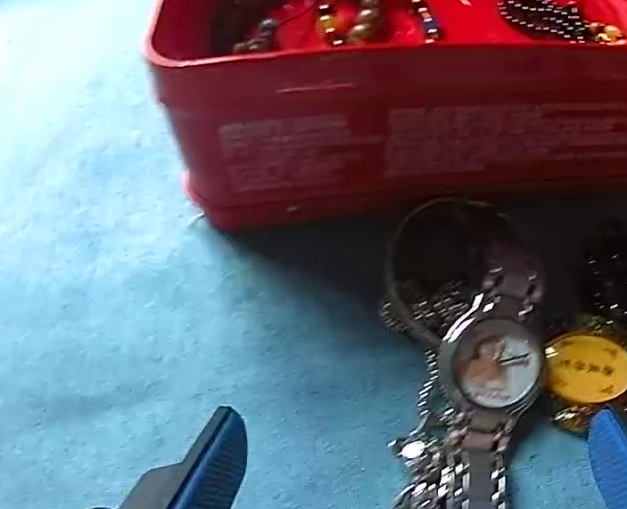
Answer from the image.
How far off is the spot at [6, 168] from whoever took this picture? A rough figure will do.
The spot at [6, 168] sits about 20 cm away.
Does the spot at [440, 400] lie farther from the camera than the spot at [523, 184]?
No
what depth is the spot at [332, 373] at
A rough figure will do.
Roughly 15 cm from the viewpoint.
